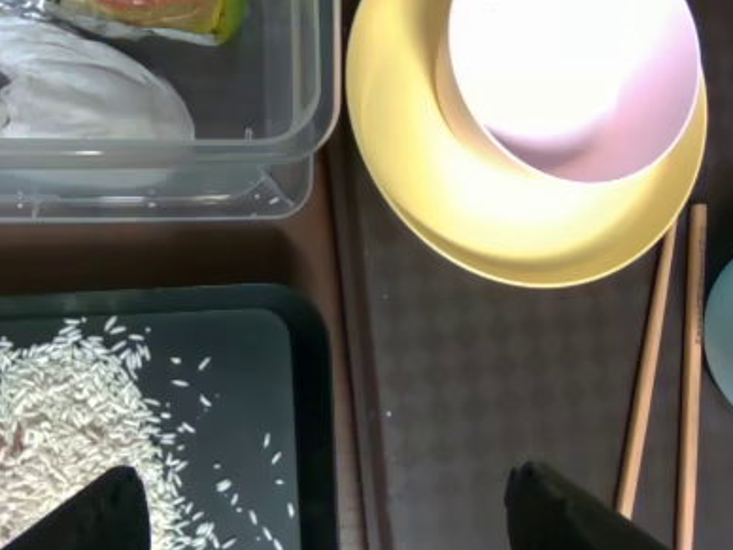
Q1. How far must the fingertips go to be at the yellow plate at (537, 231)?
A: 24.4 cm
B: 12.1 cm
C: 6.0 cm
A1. A

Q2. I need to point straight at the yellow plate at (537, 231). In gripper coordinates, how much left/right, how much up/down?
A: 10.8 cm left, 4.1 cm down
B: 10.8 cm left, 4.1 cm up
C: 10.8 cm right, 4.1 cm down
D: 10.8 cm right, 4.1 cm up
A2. C

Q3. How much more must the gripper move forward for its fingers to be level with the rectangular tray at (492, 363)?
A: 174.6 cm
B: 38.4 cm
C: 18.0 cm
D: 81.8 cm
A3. C

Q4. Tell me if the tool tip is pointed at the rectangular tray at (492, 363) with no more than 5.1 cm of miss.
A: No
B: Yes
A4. A

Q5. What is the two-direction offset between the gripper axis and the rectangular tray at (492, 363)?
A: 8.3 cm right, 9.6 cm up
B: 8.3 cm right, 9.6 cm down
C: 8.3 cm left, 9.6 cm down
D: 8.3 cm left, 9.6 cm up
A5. B

